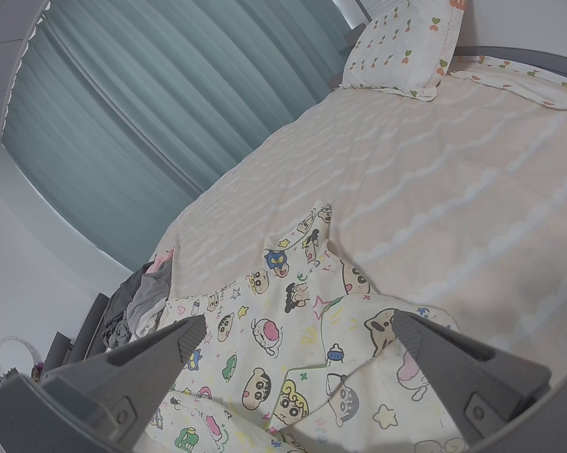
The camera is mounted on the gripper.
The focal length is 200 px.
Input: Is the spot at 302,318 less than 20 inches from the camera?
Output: Yes.
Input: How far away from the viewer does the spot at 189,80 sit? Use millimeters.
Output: 1130 millimeters or so.
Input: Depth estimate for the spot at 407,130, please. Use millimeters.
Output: Depth: 328 millimeters.
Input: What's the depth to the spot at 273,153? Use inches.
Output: Its depth is about 33.2 inches.
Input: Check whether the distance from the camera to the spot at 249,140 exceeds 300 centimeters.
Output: No.
